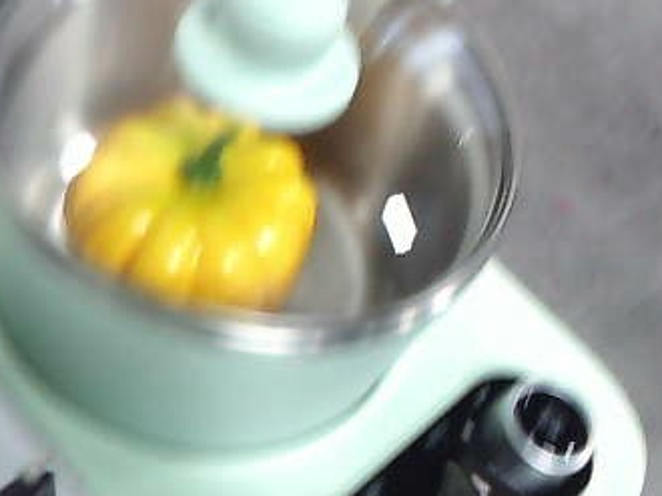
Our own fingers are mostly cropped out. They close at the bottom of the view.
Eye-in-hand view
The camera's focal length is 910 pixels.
**Question:** What's the along-axis gap between the gripper tips and the yellow pumpkin at (193, 203)?
**Answer:** 16.5 cm

**Question:** how do i move the hand so it points straight at the lid at (271, 35), left/right and up/down
**Answer:** 0.3 cm right, 4.7 cm up

**Question:** What's the range from the camera to the lid at (271, 35)?
**Answer:** 22.3 cm

**Question:** what sideways move puts the gripper in line with the yellow pumpkin at (193, 203)?
**Answer:** 2.0 cm left

